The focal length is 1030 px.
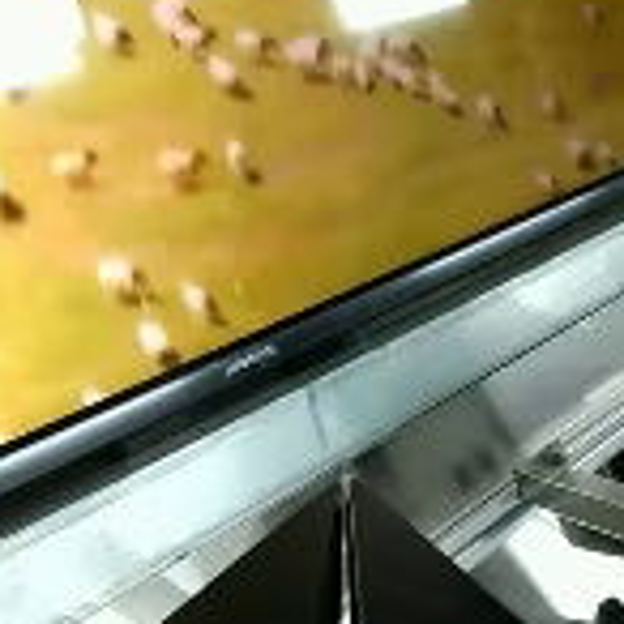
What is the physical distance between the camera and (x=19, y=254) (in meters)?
0.404

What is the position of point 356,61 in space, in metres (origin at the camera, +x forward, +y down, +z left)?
(0.526, -0.127, -0.023)

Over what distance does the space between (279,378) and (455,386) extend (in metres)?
0.099

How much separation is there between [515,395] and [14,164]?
0.946 feet

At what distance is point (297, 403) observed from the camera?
456 millimetres

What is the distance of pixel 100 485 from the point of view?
40.1cm

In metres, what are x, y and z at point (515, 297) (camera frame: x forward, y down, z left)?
(0.559, -0.008, -0.111)

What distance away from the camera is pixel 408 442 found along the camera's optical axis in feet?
1.639

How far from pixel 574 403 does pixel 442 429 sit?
4.45 inches

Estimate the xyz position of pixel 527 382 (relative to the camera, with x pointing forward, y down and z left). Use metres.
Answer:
(0.561, 0.039, -0.119)

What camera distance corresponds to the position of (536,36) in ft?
2.028

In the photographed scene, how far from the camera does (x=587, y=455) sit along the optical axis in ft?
1.822

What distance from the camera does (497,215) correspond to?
23.03 inches

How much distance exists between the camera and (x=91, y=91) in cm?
43.1

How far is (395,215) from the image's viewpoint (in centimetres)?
53.4

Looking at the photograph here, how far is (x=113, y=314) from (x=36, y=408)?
51mm

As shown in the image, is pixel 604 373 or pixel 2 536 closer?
pixel 2 536

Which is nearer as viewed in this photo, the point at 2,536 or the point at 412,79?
the point at 2,536

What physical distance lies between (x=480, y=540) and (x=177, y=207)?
0.727 feet

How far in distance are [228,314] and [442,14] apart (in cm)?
22.3

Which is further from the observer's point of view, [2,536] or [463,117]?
[463,117]
